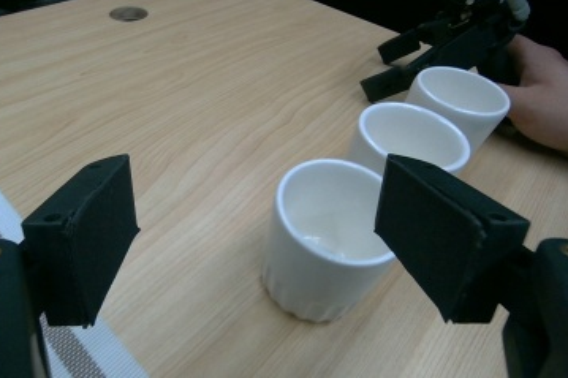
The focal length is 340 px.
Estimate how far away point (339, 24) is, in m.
0.473
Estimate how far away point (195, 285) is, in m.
0.202
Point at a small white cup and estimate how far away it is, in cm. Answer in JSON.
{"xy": [402, 128], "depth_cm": 22.4}
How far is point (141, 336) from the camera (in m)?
0.180
